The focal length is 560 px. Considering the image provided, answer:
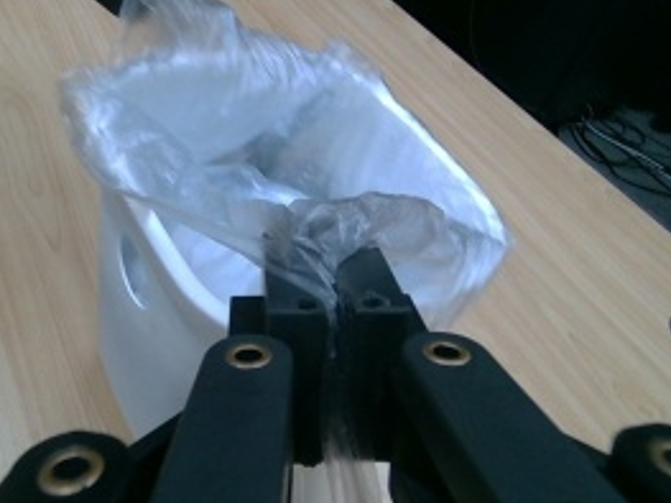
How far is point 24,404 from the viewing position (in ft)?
0.854

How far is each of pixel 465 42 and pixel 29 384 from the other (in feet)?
5.647

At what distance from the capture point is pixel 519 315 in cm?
40.1

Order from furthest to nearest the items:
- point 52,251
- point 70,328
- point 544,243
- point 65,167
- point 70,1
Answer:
point 70,1 > point 544,243 > point 65,167 > point 52,251 > point 70,328

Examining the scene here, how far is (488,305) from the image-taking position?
1.306 ft

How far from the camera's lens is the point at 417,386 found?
0.069 m

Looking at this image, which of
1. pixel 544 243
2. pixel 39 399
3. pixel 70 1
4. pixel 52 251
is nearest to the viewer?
pixel 39 399

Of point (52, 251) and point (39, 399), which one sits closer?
point (39, 399)

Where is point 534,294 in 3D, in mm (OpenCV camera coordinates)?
(141, 31, 419)

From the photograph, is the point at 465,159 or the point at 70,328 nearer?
the point at 70,328

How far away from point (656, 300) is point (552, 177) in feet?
0.440

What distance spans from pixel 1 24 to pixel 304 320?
1.687 ft

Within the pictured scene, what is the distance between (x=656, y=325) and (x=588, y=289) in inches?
2.07

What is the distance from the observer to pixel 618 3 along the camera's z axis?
1506mm

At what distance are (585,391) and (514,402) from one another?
346 millimetres

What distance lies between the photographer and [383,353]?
0.267ft

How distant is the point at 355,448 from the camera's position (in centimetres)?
8.5

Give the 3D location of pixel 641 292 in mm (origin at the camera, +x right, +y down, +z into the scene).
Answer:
(232, 31, 456)

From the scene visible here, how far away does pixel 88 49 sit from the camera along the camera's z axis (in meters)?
0.457

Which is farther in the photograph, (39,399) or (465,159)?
(465,159)

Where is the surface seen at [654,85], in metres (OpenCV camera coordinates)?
(1.151, -0.608, 2.144)

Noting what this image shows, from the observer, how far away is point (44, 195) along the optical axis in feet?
1.130

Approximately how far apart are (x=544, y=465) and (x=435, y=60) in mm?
612
